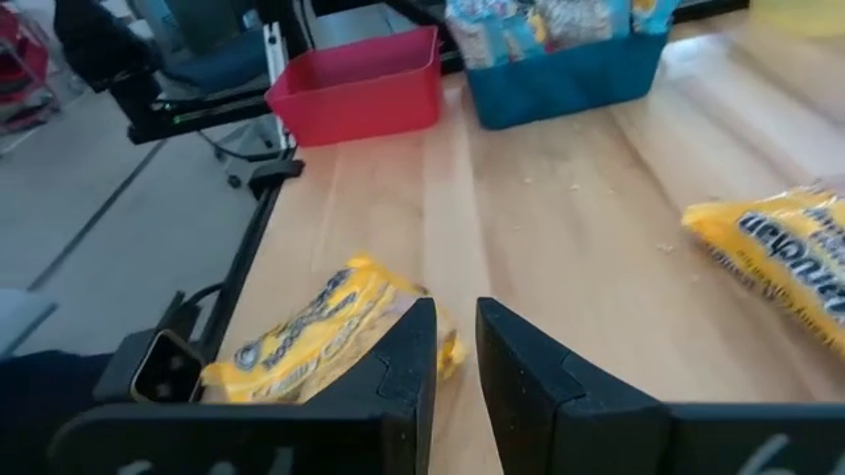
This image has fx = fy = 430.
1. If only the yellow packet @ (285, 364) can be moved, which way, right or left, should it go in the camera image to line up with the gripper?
right
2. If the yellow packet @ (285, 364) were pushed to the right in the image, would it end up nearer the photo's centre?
yes
